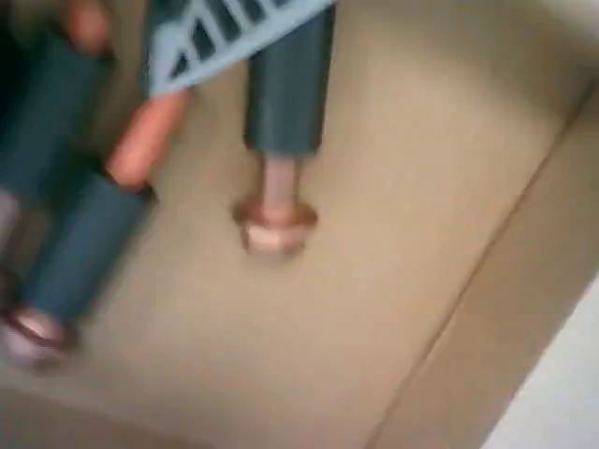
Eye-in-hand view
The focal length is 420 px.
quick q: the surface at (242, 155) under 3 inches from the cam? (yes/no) No
